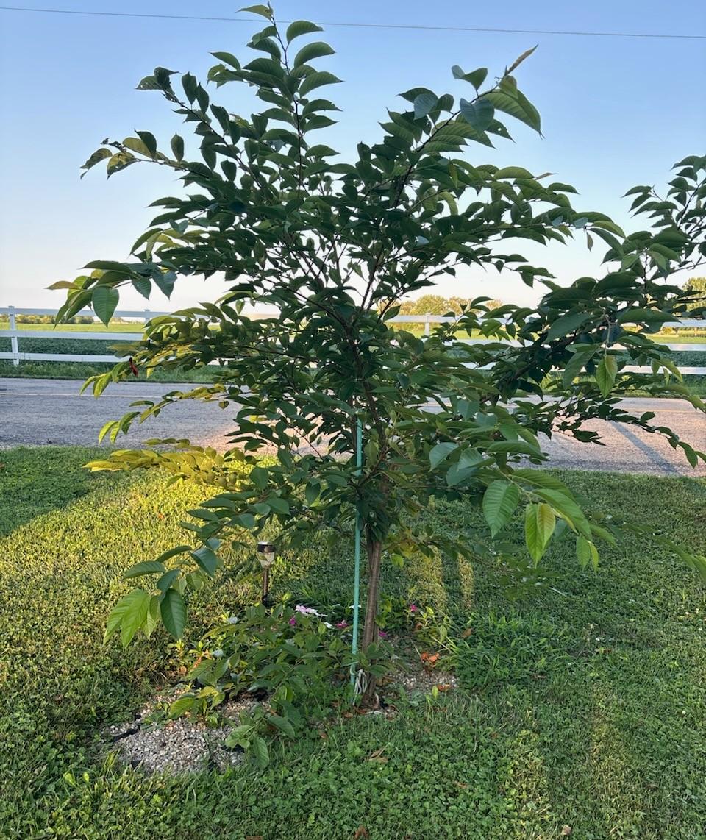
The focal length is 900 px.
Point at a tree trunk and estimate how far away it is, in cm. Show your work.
Position in the image: (371, 610)
Edges: (368, 704), (374, 541)
Apparent span = sqrt((374 - 368)^2 + (704 - 541)^2) = 163 px
Actual span ≈ 67.8 cm
Depth = focal length * actual span / apparent span = 900 * 67.8 / 163 = 374.4 cm
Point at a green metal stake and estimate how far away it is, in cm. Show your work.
Position in the image: (356, 549)
Edges: (354, 683), (358, 418)
Apparent span = sqrt((358 - 354)^2 + (683 - 418)^2) = 265 px
Actual span ≈ 99.3 cm
Depth = focal length * actual span / apparent span = 900 * 99.3 / 265 = 337.2 cm
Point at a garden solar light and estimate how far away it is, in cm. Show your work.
Position in the image: (265, 566)
Edges: (265, 605), (266, 543)
Apparent span = sqrt((266 - 265)^2 + (605 - 543)^2) = 62 px
Actual span ≈ 27.3 cm
Depth = focal length * actual span / apparent span = 900 * 27.3 / 62 = 396.3 cm
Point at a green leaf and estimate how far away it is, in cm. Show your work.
Position in the image: (538, 528)
Edges: (535, 562), (540, 502)
Apparent span = sqrt((540 - 535)^2 + (562 - 502)^2) = 60 px
Actual span ≈ 14.9 cm
Depth = focal length * actual span / apparent span = 900 * 14.9 / 60 = 223.5 cm
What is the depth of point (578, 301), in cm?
285.8
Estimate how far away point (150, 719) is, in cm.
367.1
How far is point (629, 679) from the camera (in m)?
4.020
